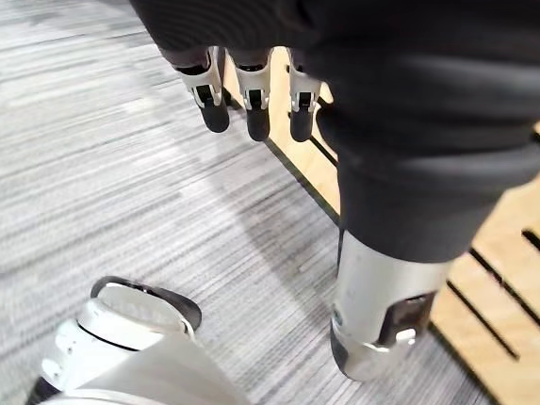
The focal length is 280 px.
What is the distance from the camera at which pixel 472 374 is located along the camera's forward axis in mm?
588

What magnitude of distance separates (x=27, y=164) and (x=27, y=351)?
0.37m

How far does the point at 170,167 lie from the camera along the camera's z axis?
2.319ft

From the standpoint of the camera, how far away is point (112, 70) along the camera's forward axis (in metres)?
0.83

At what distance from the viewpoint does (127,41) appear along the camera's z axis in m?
0.91

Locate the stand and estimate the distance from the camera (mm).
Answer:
[505,312], 449 mm

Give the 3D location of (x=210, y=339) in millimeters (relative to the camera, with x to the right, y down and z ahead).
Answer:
(-109, 255, 536)

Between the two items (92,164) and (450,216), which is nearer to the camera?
(450,216)

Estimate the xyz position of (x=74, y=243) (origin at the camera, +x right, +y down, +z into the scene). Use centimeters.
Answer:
(-37.0, 7.8, 56.9)

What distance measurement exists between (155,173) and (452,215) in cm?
70.1

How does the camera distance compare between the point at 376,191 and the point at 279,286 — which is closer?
the point at 376,191

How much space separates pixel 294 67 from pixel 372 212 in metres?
0.10

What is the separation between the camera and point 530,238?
37.6cm

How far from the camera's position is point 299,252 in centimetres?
66.6

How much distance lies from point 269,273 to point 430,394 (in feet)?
1.31

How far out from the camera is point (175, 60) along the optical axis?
112 mm

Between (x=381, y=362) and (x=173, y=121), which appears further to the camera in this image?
(x=173, y=121)

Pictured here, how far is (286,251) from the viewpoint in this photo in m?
0.66
